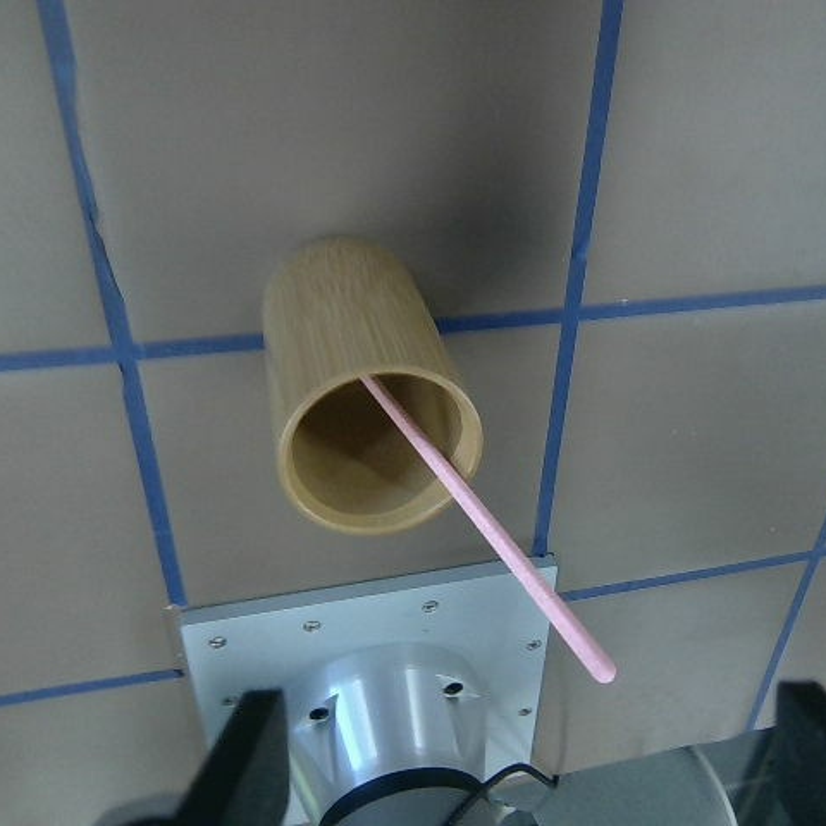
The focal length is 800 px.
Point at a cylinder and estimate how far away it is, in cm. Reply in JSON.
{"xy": [346, 314], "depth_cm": 33.0}
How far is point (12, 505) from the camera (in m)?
0.43
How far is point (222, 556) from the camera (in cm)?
48.7
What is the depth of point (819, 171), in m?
0.44
